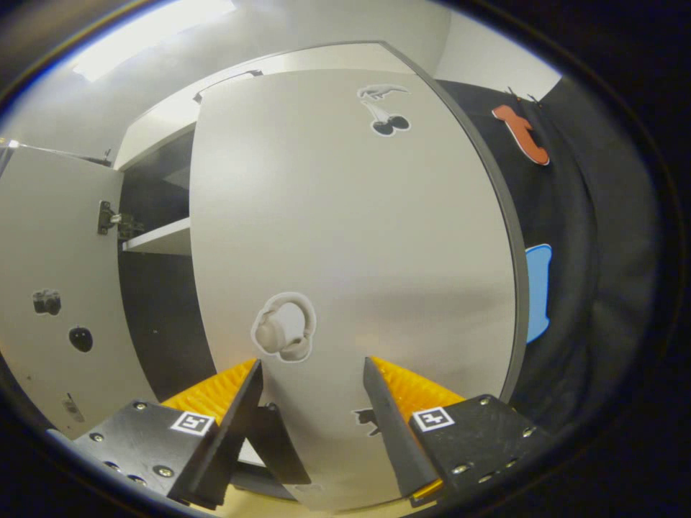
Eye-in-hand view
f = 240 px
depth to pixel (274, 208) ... 6.1 inches
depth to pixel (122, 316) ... 8.1 inches
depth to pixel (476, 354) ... 5.6 inches
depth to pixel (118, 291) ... 8.3 inches
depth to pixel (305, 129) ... 6.4 inches
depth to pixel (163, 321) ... 11.9 inches
